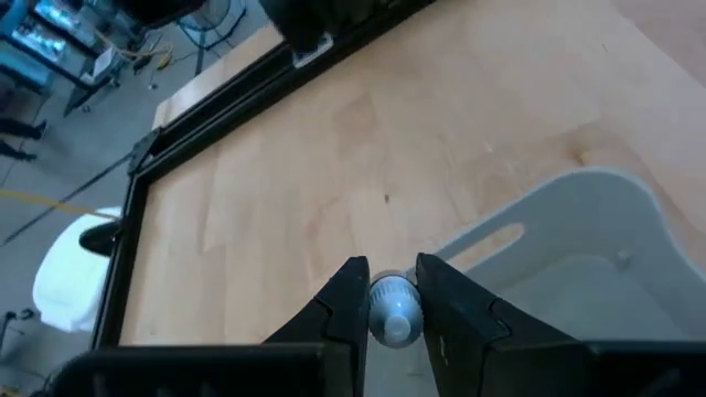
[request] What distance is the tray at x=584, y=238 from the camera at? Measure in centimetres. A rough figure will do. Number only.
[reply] 19
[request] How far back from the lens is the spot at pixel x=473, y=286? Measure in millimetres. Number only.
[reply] 81
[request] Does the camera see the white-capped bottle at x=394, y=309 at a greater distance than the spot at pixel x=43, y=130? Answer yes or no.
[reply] no
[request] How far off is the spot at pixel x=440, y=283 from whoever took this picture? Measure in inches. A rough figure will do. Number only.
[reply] 3
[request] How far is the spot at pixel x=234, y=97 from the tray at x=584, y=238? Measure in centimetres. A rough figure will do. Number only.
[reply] 46
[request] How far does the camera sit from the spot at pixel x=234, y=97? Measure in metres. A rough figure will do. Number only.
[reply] 0.50
